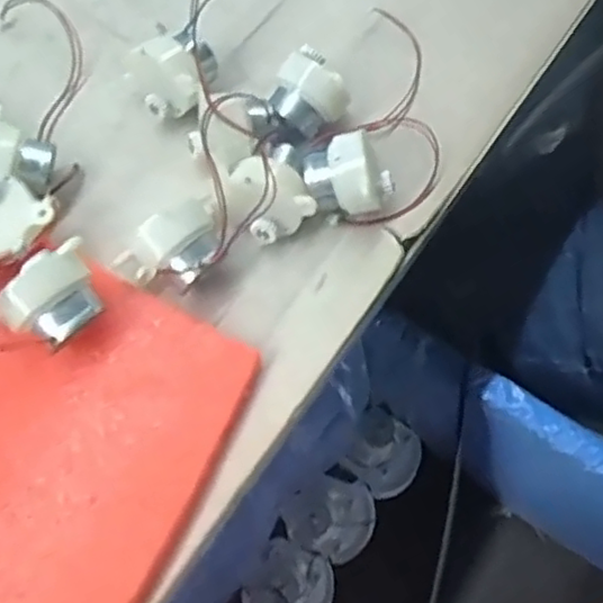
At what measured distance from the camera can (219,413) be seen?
250 mm

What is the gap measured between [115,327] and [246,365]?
0.162 ft

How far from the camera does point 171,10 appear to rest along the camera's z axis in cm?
31.1

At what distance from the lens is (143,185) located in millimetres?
291

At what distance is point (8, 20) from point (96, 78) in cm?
5.0

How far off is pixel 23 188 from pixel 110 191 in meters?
0.044

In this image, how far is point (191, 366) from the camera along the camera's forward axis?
0.254 meters

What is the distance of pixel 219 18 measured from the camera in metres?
0.313

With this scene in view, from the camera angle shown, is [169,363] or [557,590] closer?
[169,363]

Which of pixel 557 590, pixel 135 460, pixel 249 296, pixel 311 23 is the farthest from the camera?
pixel 557 590

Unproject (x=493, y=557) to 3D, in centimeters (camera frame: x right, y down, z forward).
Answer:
(15.7, 20.6, 57.6)

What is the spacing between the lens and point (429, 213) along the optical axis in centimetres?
27.5

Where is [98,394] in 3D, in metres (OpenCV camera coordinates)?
(-0.069, 0.031, 0.250)

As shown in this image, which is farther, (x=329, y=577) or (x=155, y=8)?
(x=329, y=577)

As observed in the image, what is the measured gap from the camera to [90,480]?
0.791 feet

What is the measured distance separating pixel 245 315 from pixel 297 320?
0.066 ft

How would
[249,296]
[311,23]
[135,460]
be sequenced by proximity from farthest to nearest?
1. [311,23]
2. [249,296]
3. [135,460]

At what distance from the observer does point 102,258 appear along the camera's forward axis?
0.278 meters

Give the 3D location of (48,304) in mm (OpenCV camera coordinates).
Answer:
(-82, 0, 236)

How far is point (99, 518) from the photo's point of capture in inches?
9.33

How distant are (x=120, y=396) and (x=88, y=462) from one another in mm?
23

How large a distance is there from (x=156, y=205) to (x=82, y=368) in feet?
0.242
